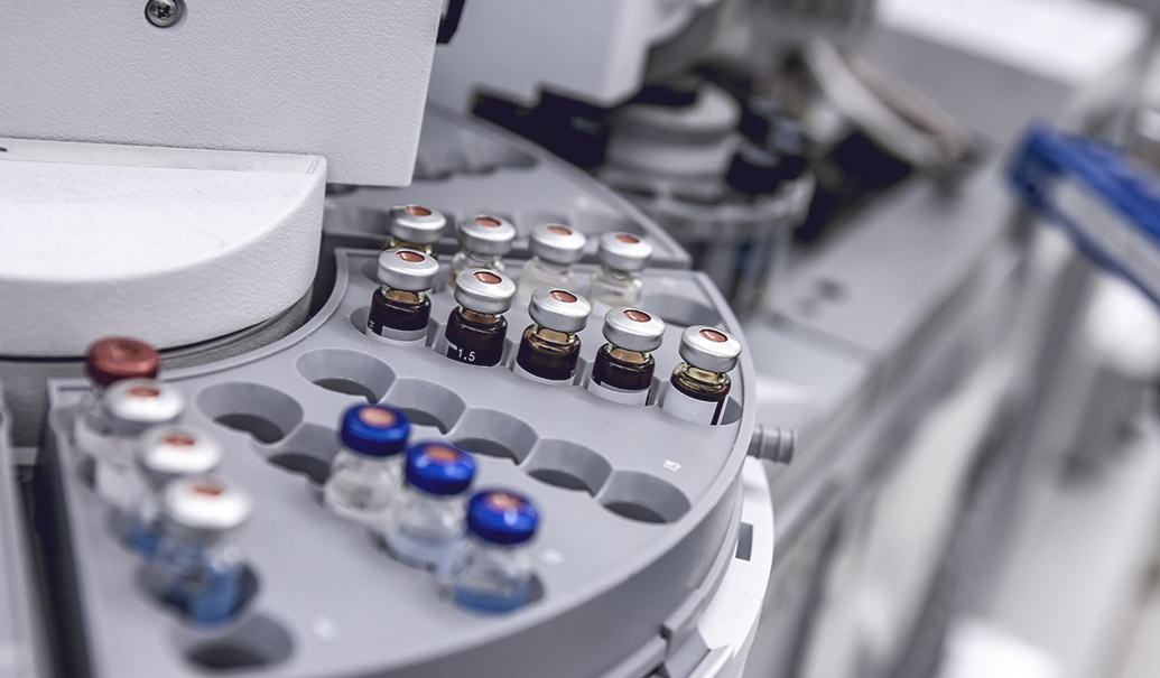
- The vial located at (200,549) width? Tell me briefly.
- Somewhere near 1.1 cm.
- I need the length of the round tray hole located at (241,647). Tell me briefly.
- Around 1.5 cm long.
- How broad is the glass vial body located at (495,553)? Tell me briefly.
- 1.0 cm, roughly.
